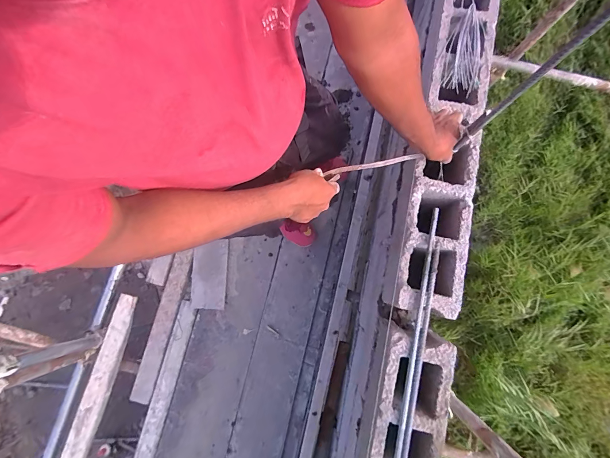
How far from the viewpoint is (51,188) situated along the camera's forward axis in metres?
0.238

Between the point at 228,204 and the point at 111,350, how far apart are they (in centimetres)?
137.0

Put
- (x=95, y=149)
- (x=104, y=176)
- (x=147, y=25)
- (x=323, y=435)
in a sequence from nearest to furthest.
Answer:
(x=147, y=25) → (x=95, y=149) → (x=104, y=176) → (x=323, y=435)

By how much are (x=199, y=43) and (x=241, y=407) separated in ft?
4.809

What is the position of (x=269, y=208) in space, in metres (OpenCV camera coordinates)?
(-0.051, -0.030, 0.480)

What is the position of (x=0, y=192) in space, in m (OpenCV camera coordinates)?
(-0.183, -0.022, 0.206)

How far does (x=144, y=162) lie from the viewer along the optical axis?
281mm

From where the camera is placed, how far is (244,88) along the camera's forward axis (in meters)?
0.300

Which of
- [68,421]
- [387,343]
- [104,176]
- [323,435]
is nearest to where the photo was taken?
[104,176]

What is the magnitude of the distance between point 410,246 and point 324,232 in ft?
2.726

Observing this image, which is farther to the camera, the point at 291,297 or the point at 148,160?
the point at 291,297

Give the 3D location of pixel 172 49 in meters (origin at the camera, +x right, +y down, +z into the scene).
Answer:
(-0.085, -0.117, 0.210)

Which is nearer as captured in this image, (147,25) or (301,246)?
(147,25)

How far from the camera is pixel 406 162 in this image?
0.824 metres

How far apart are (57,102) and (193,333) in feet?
4.571

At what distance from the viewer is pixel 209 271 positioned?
4.770 feet

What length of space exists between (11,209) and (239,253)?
1.254 metres

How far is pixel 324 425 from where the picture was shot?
1.398m

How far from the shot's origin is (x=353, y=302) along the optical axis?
1.498 meters

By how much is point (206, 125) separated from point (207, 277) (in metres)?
1.230

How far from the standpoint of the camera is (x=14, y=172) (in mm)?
202

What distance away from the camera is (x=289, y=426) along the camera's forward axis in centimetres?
135.5

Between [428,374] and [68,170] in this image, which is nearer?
[68,170]
